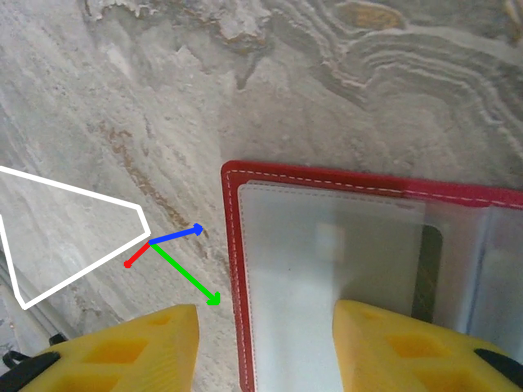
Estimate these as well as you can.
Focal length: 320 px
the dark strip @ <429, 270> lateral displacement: 40 millimeters right.
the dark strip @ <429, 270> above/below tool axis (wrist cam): 22 millimeters up.
